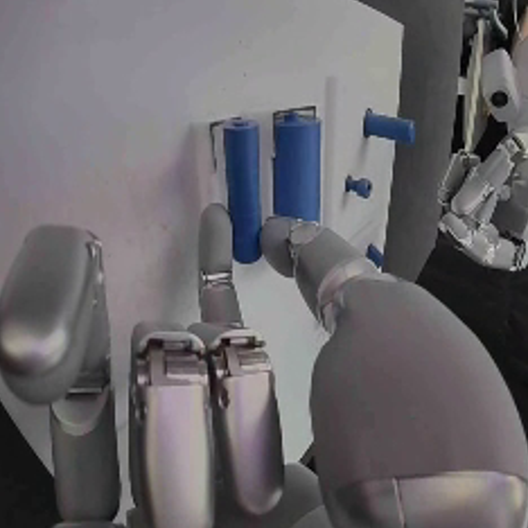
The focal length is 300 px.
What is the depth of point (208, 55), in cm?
12.1
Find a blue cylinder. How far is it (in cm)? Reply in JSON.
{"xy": [298, 141], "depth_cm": 14.3}
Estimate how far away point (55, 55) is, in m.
0.07
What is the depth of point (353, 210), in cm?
26.5
